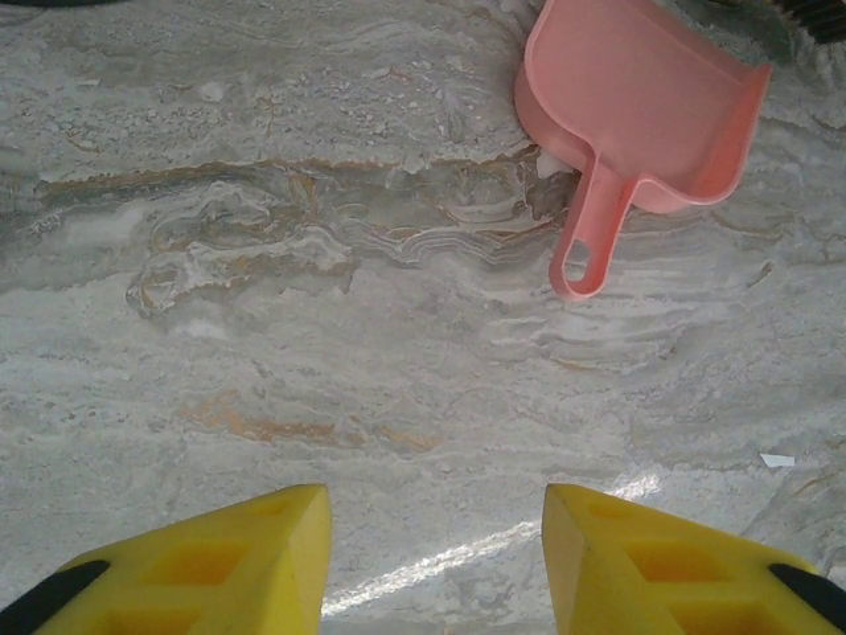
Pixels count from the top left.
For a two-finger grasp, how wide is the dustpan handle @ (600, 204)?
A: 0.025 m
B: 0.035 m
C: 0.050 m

A

